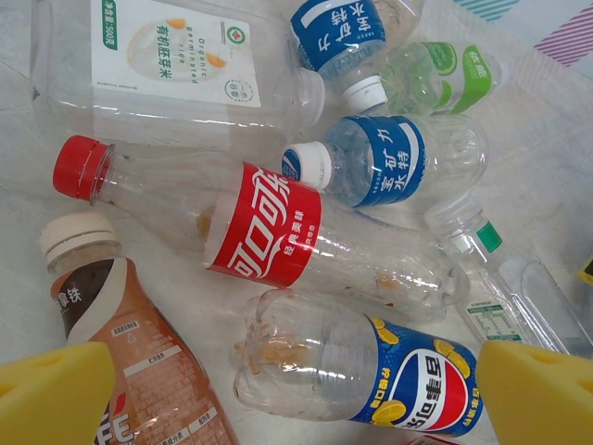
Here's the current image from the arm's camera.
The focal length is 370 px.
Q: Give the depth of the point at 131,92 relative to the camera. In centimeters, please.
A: 18.0 centimeters from the camera.
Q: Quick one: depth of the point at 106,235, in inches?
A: Close to 6.9 inches.
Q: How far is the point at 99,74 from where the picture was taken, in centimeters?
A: 17.4 centimeters from the camera.
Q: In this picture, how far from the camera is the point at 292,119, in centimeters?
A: Its depth is about 22.5 centimeters.
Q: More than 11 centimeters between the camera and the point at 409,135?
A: Yes.
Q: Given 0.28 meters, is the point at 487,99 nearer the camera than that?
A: No.
